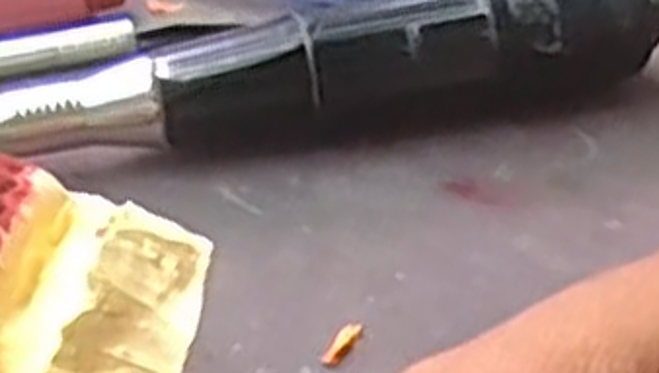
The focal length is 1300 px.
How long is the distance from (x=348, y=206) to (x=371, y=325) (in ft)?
0.107

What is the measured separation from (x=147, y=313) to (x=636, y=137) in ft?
0.502

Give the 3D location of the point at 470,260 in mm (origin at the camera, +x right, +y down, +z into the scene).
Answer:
(28, 15, 261)

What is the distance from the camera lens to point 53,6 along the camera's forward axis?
30.6 centimetres

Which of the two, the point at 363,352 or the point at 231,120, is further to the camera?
the point at 231,120

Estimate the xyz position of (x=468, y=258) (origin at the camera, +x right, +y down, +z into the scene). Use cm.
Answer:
(2.8, 1.4, 26.1)

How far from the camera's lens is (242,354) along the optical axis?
24.5cm

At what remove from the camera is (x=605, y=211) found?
271mm

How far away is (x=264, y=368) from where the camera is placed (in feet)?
0.796

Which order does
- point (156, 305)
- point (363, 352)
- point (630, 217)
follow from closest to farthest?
point (156, 305) < point (363, 352) < point (630, 217)

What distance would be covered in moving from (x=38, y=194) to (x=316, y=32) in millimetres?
112

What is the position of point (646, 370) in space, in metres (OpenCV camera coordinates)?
(0.033, 0.019, 0.136)

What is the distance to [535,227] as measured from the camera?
267mm

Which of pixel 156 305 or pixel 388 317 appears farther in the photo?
pixel 388 317

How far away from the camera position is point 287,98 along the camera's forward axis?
27.1cm

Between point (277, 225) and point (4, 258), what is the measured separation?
0.114 meters

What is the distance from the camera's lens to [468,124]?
0.279m

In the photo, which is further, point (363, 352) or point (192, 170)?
point (192, 170)

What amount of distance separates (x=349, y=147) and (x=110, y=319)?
12.9 cm

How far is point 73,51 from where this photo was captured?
0.301 meters

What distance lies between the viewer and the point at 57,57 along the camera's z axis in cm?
30.1

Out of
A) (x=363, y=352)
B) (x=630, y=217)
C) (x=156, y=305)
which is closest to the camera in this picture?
(x=156, y=305)
